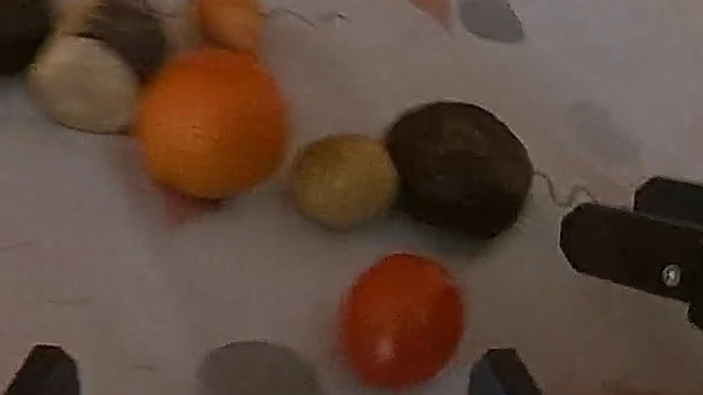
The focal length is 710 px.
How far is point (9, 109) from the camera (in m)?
0.193
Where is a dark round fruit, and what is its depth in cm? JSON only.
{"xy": [458, 168], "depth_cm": 18.6}
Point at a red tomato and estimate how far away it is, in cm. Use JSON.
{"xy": [400, 319], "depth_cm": 15.0}
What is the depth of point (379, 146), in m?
0.186
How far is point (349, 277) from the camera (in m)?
0.180
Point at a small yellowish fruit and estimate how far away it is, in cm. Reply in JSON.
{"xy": [345, 180], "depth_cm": 17.7}
